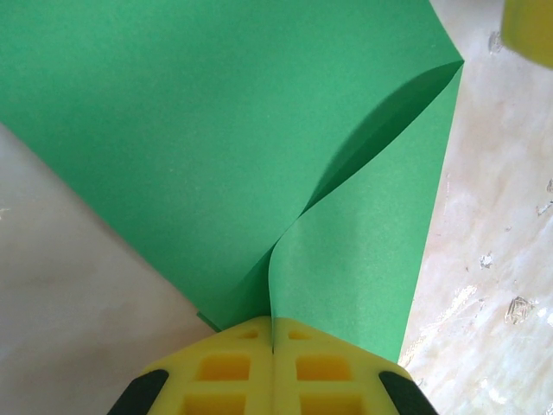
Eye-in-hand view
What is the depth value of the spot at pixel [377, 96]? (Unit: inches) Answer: 3.6
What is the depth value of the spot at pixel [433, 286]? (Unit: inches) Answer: 4.8
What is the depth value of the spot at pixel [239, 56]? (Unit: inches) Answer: 2.8
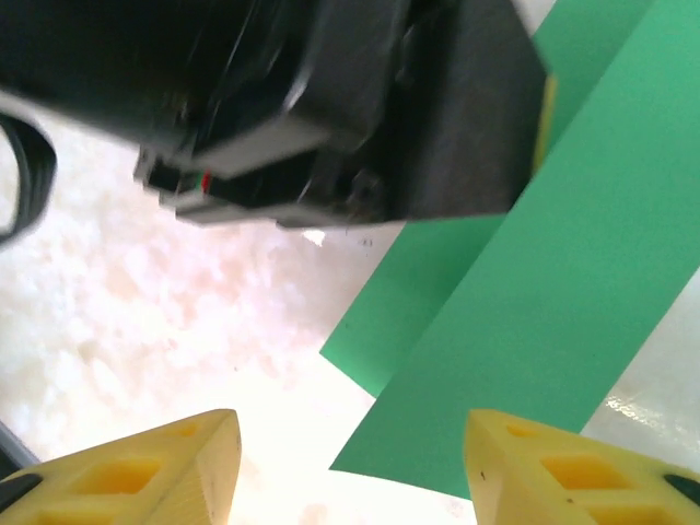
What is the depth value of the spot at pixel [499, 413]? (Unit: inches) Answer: 3.4
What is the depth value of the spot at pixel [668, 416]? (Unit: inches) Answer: 5.7
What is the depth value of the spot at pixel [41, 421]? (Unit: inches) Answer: 8.6
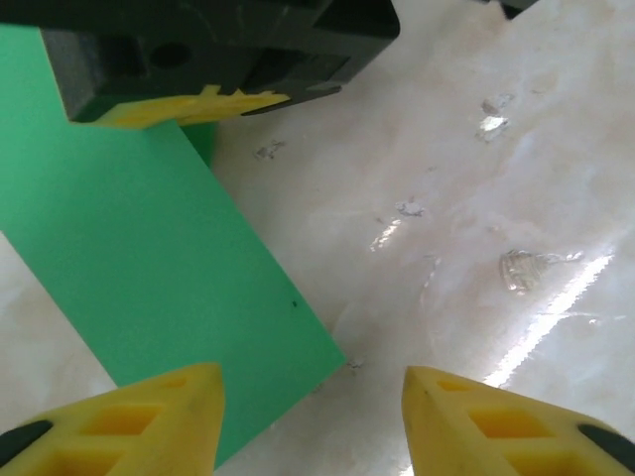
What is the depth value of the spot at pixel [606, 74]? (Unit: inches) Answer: 5.1
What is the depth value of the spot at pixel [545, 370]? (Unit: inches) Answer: 4.9
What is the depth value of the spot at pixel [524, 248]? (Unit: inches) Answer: 5.0
